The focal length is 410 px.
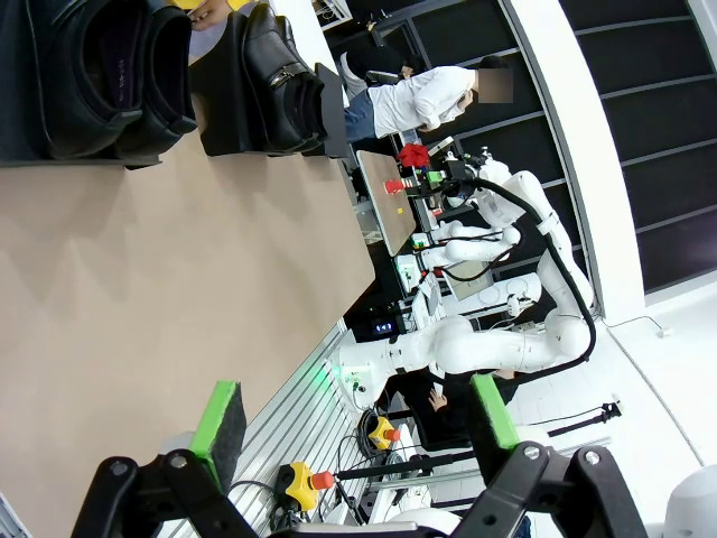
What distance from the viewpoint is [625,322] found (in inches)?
142.81

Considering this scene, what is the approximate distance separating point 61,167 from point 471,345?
0.950m

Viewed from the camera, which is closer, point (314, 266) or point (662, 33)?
point (314, 266)

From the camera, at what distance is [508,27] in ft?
12.007

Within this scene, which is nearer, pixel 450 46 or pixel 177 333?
pixel 177 333

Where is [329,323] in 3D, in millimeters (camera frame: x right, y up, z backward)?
(-60, -104, -875)

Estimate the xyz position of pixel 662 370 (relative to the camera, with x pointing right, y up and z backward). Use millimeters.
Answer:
(2562, -800, -2675)

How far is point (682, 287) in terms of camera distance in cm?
350.4

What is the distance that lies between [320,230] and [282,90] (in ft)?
1.401

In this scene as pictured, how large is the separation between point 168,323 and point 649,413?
126.06 inches

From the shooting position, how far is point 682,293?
3.503 meters

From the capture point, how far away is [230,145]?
58.7cm

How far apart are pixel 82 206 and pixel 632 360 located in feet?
12.786

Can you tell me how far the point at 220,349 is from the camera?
1.692 feet

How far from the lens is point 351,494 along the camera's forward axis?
0.946 metres

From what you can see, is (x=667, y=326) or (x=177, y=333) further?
(x=667, y=326)

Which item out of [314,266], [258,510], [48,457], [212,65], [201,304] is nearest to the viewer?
[48,457]

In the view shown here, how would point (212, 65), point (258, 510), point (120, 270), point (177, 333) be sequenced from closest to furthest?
point (120, 270) < point (177, 333) < point (212, 65) < point (258, 510)

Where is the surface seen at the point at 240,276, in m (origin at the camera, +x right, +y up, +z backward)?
(-0.181, -0.002, -0.608)

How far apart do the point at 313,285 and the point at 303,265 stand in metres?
0.051

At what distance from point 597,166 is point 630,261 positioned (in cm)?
106.9

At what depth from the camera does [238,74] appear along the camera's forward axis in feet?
1.848

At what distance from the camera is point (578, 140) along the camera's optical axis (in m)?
3.573
